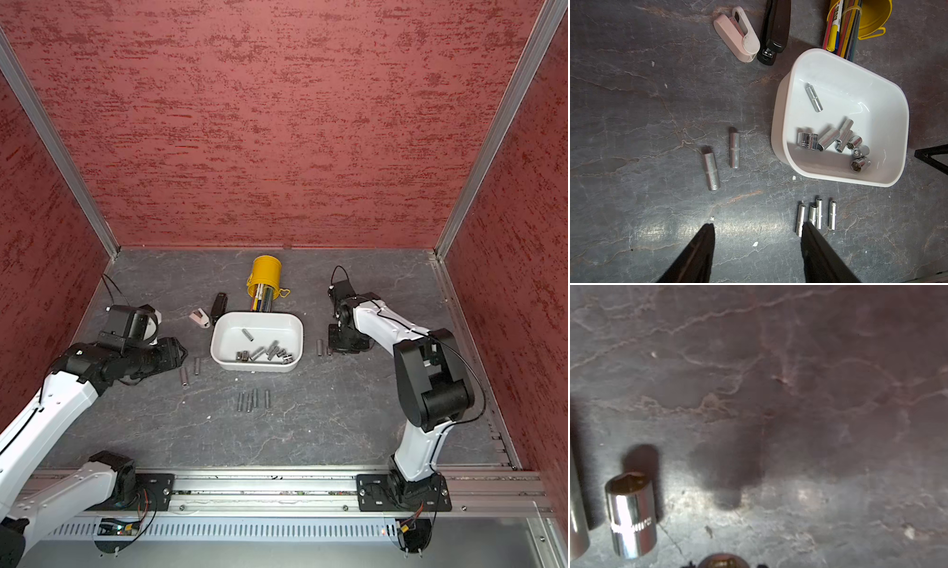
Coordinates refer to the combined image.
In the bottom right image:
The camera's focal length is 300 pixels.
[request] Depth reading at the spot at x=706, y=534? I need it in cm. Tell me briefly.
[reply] It's 12.8 cm away.
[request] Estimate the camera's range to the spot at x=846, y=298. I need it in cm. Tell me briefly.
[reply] About 10.4 cm from the camera.
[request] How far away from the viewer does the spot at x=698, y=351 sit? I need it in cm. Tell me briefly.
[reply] 10.4 cm.
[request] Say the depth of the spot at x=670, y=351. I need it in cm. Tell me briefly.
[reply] It's about 10.3 cm away.
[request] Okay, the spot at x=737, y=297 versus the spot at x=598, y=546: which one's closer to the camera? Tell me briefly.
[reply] It's the spot at x=737, y=297.
